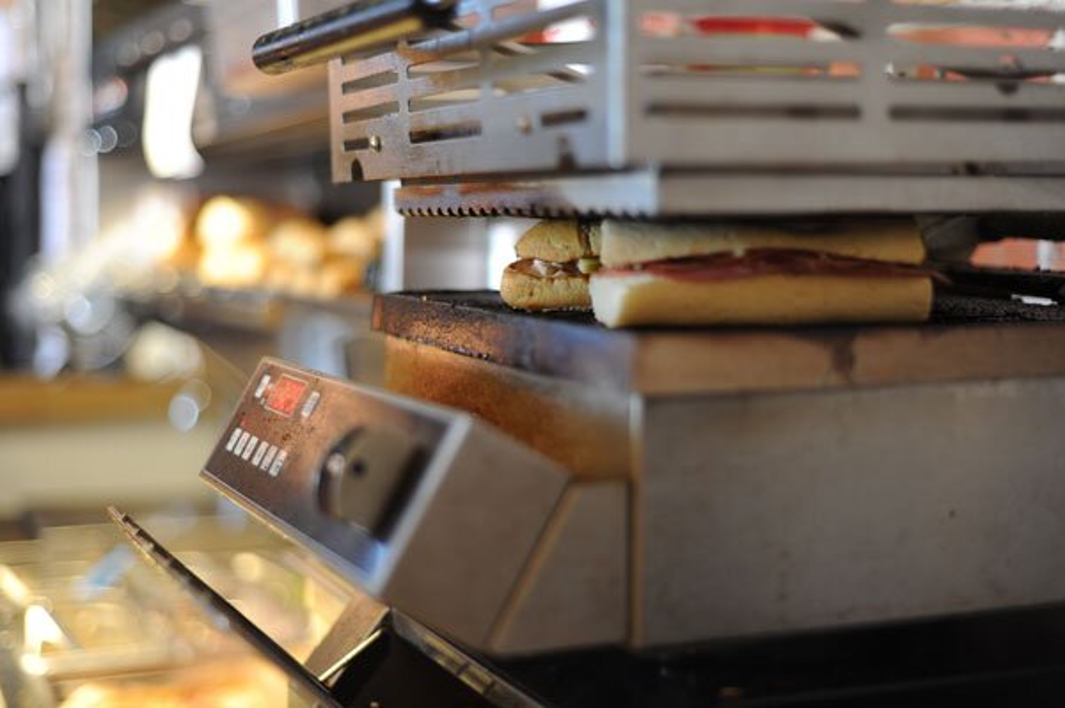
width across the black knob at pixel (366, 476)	2 in
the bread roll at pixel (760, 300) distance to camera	45 in
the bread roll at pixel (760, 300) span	7 in
